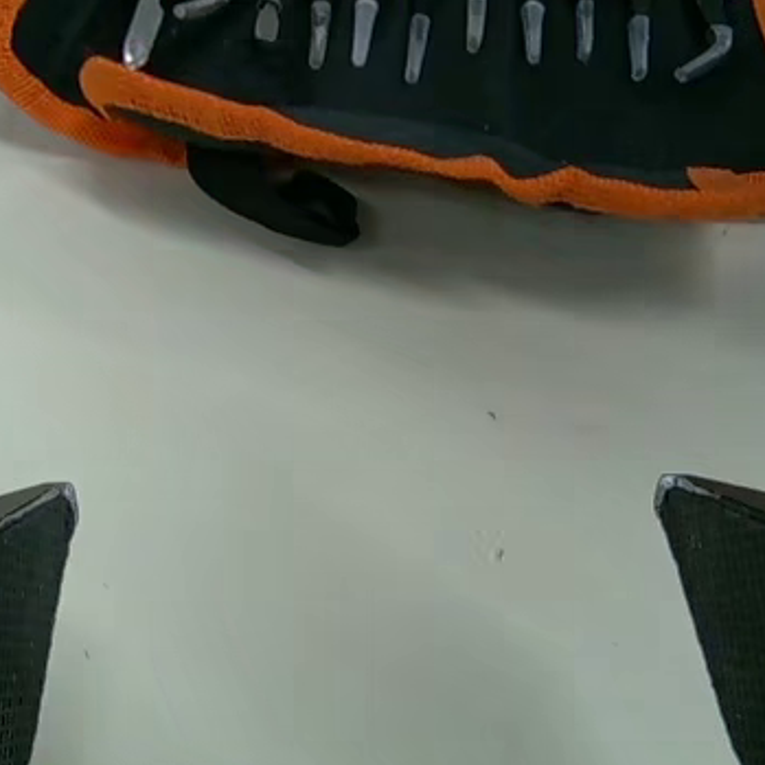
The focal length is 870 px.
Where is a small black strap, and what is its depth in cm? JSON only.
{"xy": [305, 207], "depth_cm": 20.2}
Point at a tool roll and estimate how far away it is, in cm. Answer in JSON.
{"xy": [520, 47], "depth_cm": 22.9}
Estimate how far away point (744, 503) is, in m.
0.086
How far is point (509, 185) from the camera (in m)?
0.181
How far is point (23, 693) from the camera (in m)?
0.084
